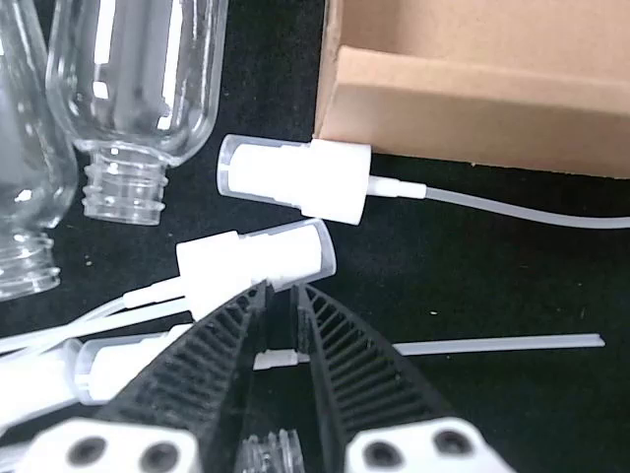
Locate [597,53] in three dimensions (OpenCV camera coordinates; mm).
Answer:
(102, -63, 159)

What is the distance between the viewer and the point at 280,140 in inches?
5.93

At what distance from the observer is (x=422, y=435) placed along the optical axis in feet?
0.253

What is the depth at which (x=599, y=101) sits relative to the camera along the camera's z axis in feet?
0.305

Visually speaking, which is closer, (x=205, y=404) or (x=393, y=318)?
(x=205, y=404)

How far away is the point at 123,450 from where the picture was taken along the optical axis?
0.239 feet

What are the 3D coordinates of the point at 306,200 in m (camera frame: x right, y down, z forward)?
(-0.001, -0.010, 0.135)

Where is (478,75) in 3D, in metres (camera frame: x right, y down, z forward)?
(0.035, -0.032, 0.091)

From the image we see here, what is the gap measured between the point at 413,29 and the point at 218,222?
9.6cm

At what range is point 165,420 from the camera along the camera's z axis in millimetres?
84

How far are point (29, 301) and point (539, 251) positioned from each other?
16.9 cm

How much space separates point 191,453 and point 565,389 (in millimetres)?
130

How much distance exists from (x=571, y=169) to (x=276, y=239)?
0.100 m

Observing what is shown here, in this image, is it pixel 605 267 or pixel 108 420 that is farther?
pixel 605 267

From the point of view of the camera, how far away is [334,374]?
0.317ft

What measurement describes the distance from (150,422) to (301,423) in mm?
74

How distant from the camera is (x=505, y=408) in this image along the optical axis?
14.8cm

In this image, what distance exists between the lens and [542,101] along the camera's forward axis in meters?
0.093

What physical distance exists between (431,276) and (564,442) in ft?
0.231

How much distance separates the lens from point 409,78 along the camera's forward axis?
91 millimetres
